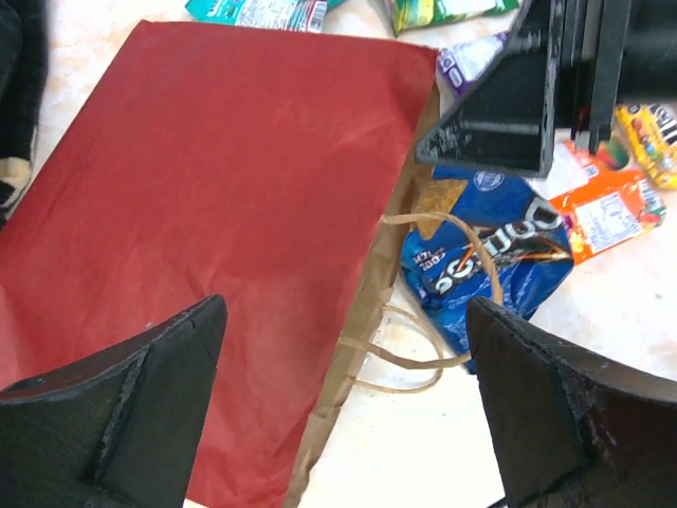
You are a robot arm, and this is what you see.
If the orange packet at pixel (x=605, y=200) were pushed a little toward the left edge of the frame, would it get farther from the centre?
No.
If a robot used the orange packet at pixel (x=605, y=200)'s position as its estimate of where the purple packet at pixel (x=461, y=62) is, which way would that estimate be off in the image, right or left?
Right.
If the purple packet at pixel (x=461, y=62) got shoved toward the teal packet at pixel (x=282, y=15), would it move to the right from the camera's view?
No.
